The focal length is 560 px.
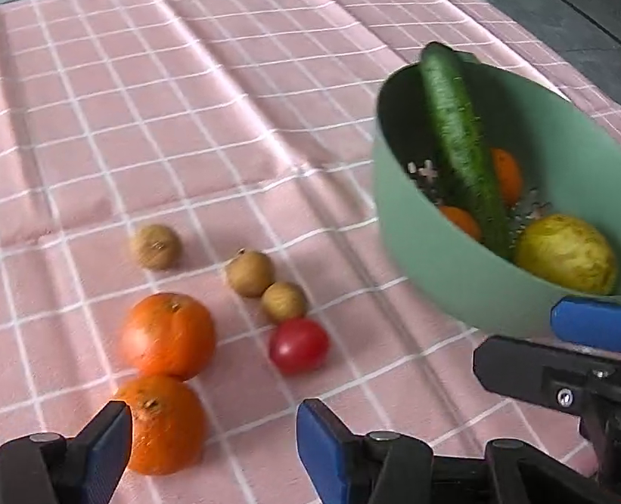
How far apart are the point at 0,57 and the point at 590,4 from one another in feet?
8.438

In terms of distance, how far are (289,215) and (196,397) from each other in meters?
0.145

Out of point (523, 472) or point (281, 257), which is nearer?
point (523, 472)

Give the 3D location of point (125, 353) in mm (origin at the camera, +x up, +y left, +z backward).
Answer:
(-46, 83, -243)

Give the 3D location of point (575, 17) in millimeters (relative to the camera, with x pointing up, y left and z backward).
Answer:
(939, -1104, -1969)

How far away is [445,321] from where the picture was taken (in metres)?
0.320

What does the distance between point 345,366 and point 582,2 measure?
2.546 metres

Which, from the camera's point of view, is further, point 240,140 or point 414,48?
point 414,48

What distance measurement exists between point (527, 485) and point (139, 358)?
189 mm

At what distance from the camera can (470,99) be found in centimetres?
32.1

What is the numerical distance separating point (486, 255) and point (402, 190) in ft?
0.174

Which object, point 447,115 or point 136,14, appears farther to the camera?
point 136,14

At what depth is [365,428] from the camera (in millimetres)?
266

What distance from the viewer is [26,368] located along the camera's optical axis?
24.6cm

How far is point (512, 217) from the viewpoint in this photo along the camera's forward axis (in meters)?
0.395

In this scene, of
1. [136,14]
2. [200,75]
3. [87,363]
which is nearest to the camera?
[87,363]

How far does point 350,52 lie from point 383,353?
12.33 inches

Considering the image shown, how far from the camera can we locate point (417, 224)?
270mm

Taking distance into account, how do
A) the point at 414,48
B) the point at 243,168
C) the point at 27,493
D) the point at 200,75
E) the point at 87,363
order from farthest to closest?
the point at 414,48 > the point at 200,75 > the point at 243,168 > the point at 87,363 > the point at 27,493

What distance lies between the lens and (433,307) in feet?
1.064

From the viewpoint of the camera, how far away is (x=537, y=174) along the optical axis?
396 mm

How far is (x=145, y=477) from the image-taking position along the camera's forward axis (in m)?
0.227

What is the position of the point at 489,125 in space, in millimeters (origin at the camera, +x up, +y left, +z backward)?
(91, -132, -389)
